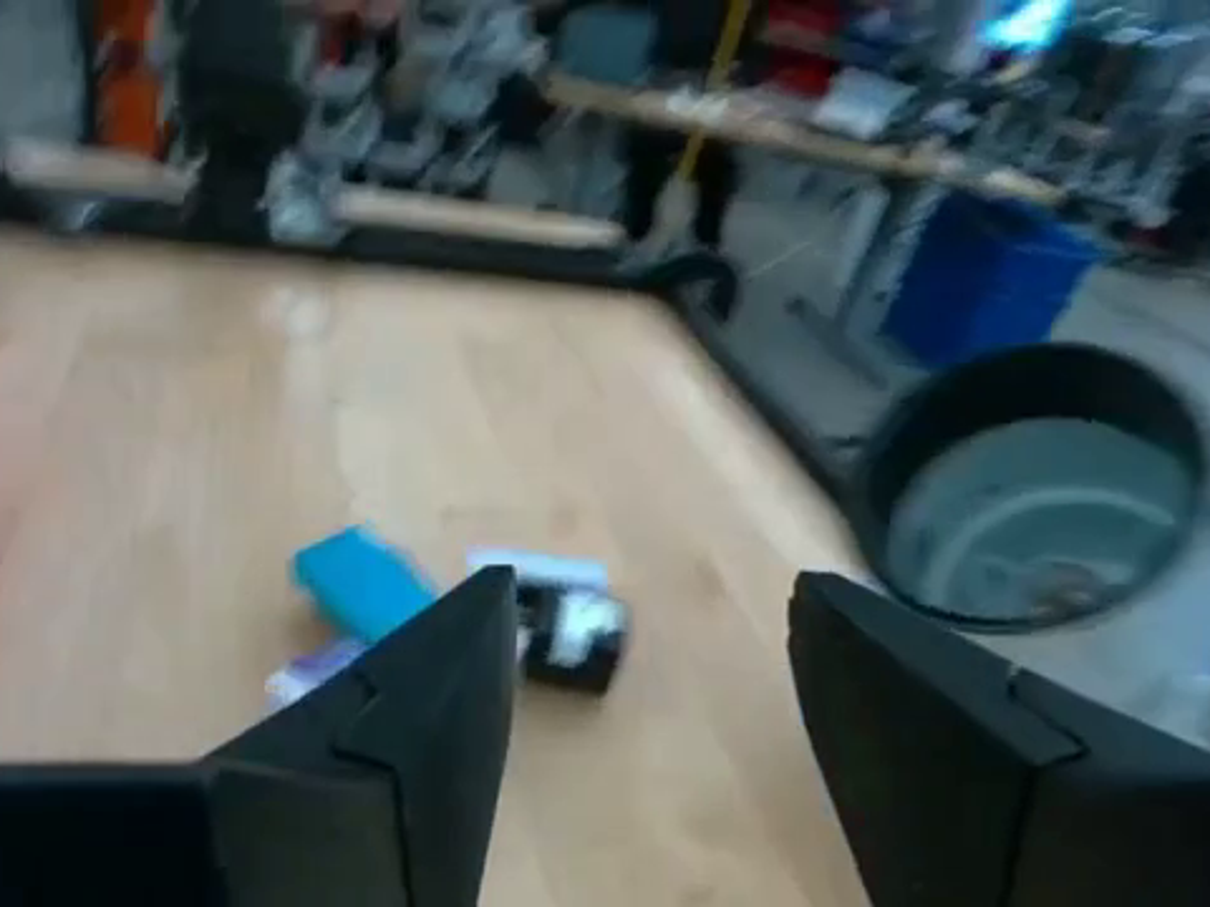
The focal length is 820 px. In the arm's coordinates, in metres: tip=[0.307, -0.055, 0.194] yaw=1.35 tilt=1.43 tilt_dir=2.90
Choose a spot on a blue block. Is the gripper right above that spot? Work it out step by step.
Blue block: at (361, 580)
Going straight down, the gripper lands: below the image
Offset right in the image ≈ -0.068 m
Offset up in the image ≈ 0.174 m
Image right, in the arm's axes = (cos(yaw), sin(yaw)) = (cos(1.35), sin(1.35)) = (0.219, 0.976)
Image up, in the arm's axes = (-sin(yaw), cos(yaw)) = (-0.976, 0.219)
Move = offset right × image right + offset up × image up = -0.068 × (0.219, 0.976) + 0.174 × (-0.976, 0.219) = (-0.185, -0.028) m
Target = tip + move = (0.307, -0.055) + (-0.185, -0.028) = (0.122, -0.083) m
Length of the move = √((-0.185)² + (-0.028)²) = 0.187 m
Lined up (within 0.02 m)? 0.187 ≥ 0.02, so no
